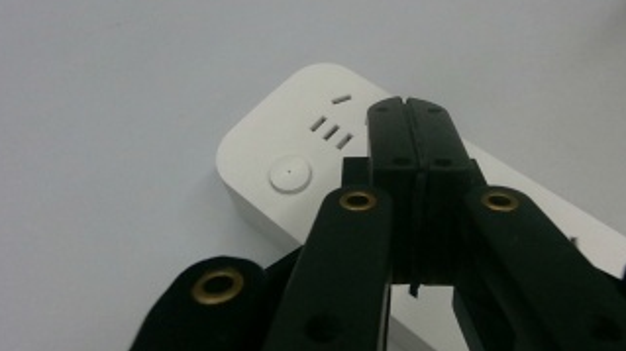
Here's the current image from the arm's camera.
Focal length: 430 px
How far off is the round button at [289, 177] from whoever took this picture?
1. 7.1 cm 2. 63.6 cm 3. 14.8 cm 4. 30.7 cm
3. 14.8 cm
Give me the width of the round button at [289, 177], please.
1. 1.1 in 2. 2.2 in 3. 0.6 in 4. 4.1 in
3. 0.6 in
